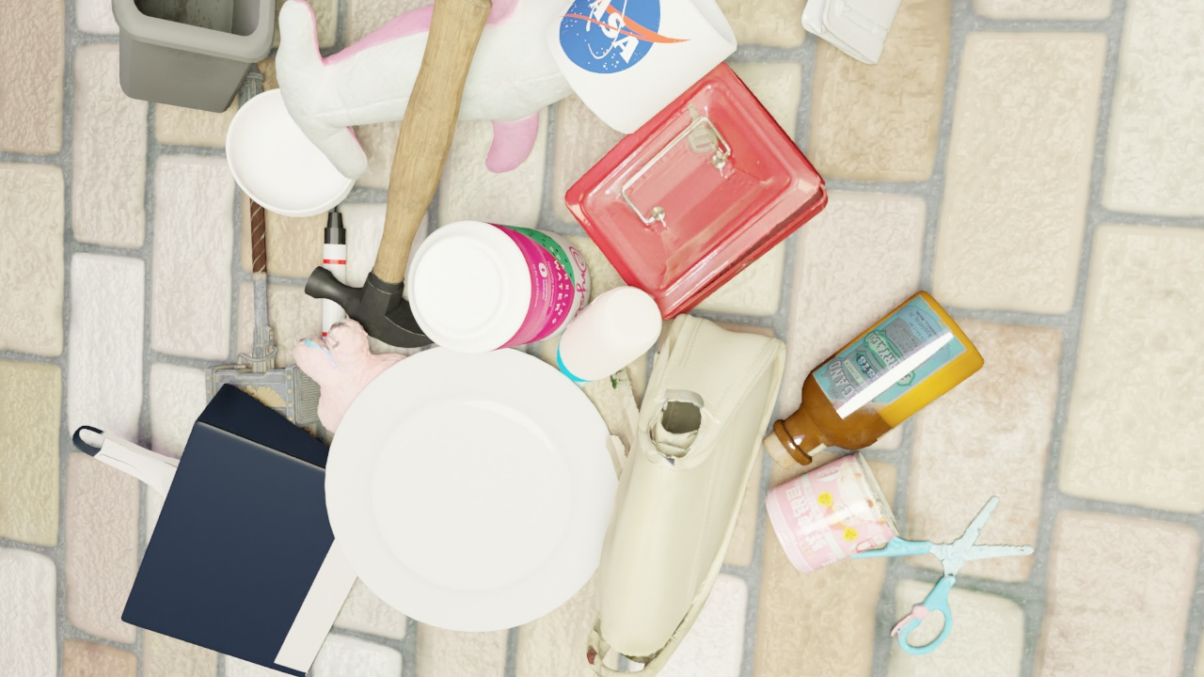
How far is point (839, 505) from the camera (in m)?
0.595
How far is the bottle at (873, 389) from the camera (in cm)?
61.5
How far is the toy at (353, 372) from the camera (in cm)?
72.8
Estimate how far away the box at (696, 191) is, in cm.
63.0
